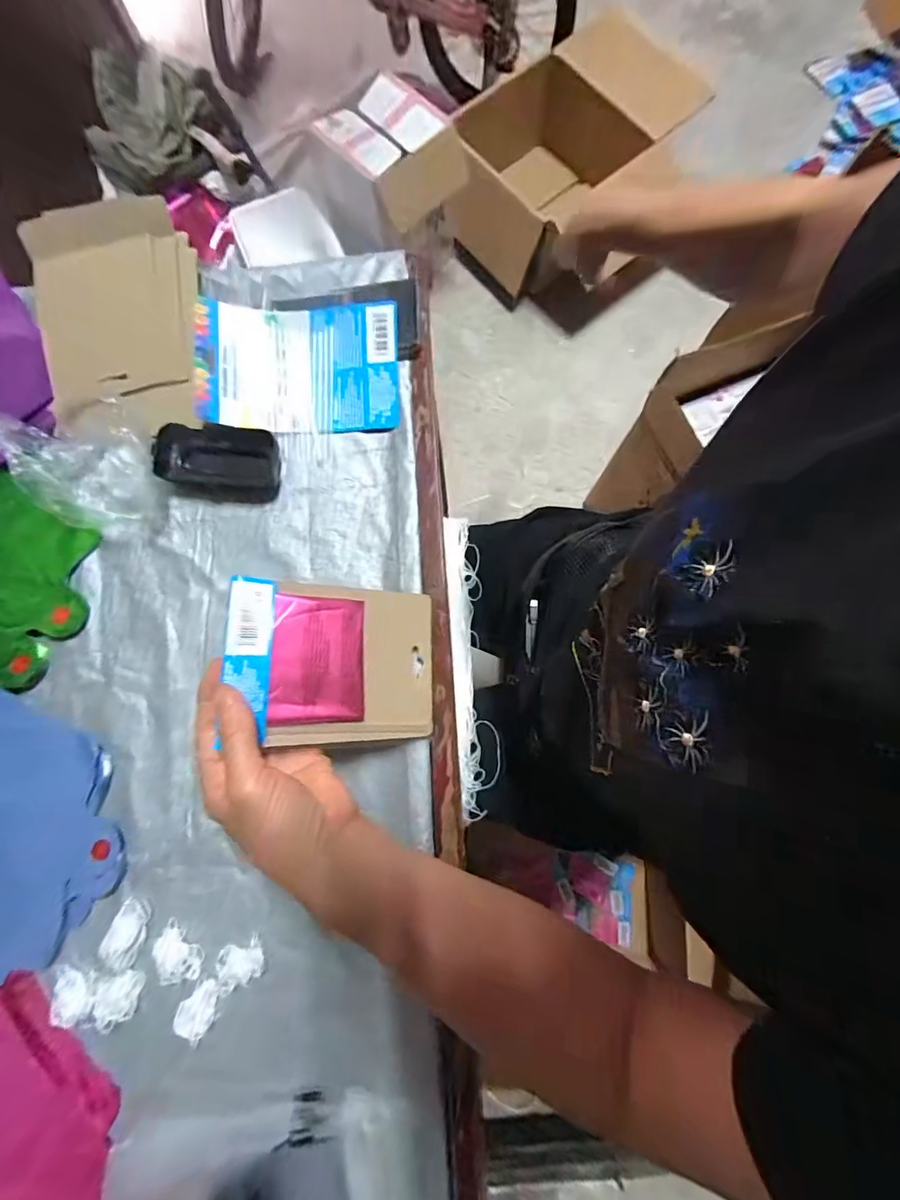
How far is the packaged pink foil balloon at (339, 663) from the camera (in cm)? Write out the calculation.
Opposite edges: (220, 663), (431, 662)
Real size ~ 15.6 cm
Apparent size = sqrt((431 - 220)**2 + (663 - 662)**2) = 211 px
Focal length ~ 440 px
Depth = focal length * real size / apparent size = 440 * 15.6 / 211 = 32.5 cm
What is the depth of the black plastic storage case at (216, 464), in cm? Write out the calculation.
Opposite edges: (152, 456), (280, 469)
Real size ~ 12.1 cm
Apparent size = sqrt((280 - 152)**2 + (469 - 456)**2) = 129 px
Depth = focal length * real size / apparent size = 440 * 12.1 / 129 = 41.3 cm
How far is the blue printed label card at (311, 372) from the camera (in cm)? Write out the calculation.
Opposite edges: (194, 363), (398, 370)
Real size ~ 18.7 cm
Apparent size = sqrt((398 - 194)**2 + (370 - 363)**2) = 204 px
Depth = focal length * real size / apparent size = 440 * 18.7 / 204 = 40.3 cm
